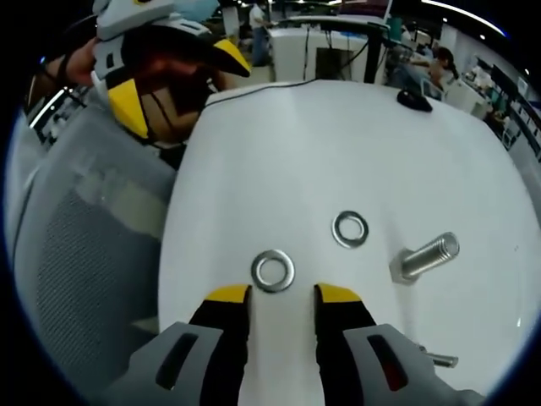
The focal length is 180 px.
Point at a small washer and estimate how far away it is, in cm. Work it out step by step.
Pixel: (279, 255)
Edge pixels: (251, 271), (294, 271)
Apparent size = 294 - 251 = 43 px
Actual size ≈ 3.6 cm
Distance = focal length × actual size / apparent size = 180 × 3.6 / 43 = 15.1 cm
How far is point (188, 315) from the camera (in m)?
0.125
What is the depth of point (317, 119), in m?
0.244
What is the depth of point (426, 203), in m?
0.158
